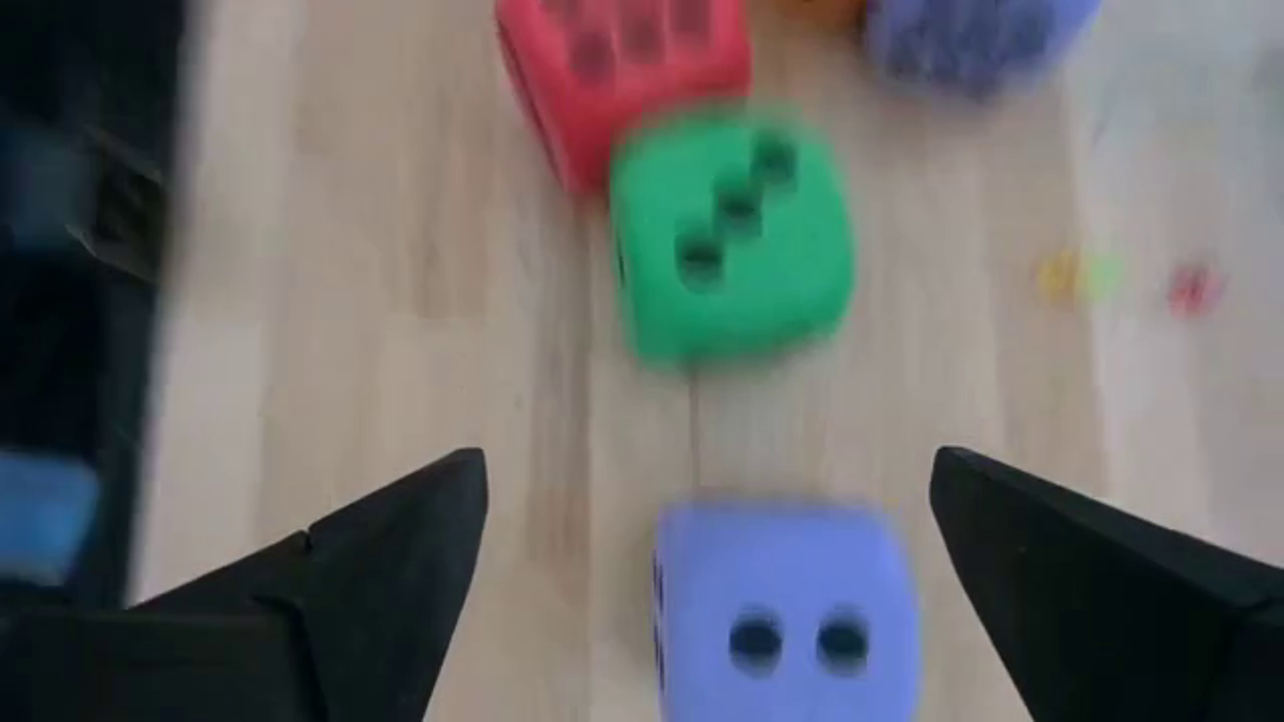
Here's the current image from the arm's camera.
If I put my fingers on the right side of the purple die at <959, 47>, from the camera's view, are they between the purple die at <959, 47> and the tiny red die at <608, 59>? no
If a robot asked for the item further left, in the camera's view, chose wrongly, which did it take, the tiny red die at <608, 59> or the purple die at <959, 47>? the purple die
